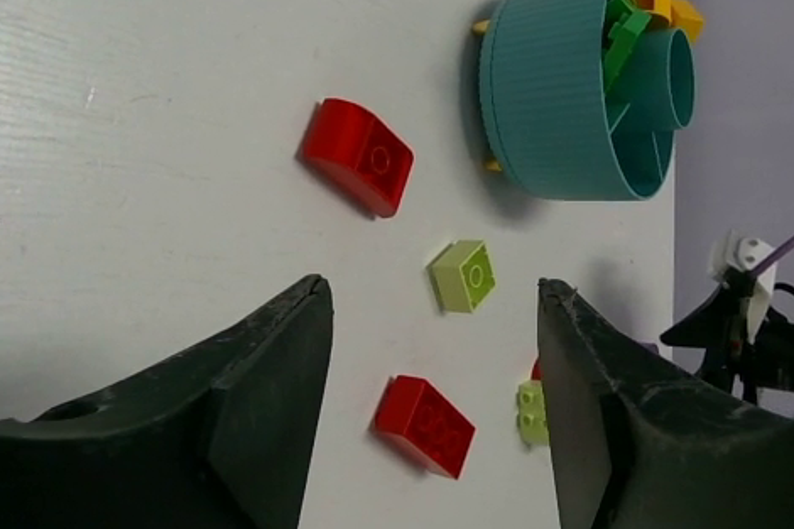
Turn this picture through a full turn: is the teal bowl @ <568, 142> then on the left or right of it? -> right
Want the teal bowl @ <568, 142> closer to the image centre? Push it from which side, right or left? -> right
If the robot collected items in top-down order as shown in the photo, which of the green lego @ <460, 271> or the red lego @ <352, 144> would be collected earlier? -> the red lego
